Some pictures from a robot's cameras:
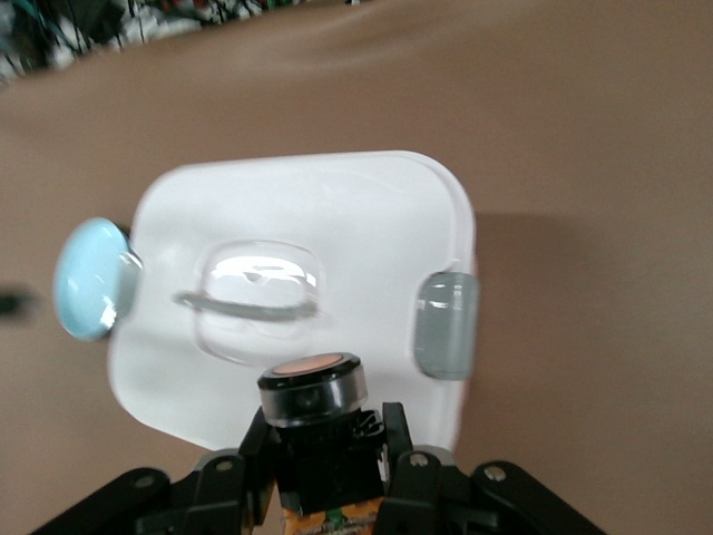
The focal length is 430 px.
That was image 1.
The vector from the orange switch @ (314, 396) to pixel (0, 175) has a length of 103.6 centimetres.
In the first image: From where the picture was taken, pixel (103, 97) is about 73.3 centimetres away.
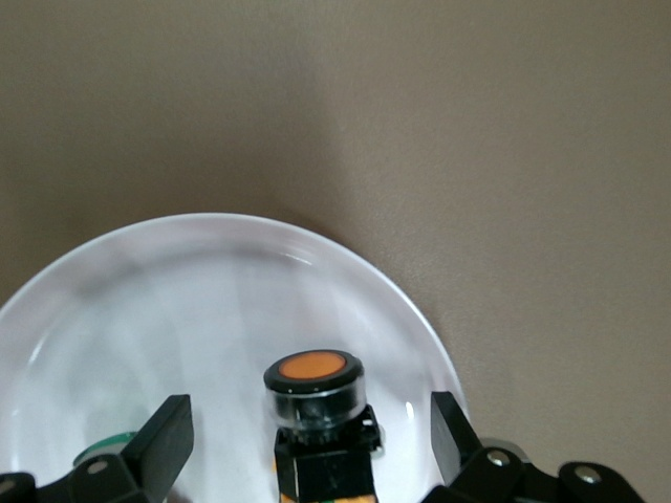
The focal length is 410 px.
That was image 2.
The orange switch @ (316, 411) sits 12.6 centimetres from the camera.
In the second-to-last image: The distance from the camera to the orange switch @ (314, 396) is 12.7 centimetres.
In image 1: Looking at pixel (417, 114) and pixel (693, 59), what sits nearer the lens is pixel (693, 59).
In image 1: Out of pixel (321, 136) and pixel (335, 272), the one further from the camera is pixel (321, 136).
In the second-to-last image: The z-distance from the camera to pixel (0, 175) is 85.4 centimetres.
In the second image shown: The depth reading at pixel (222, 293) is 15.4 centimetres.
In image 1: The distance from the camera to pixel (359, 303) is 29.2 centimetres.
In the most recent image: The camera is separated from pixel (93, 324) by 15.2 centimetres.
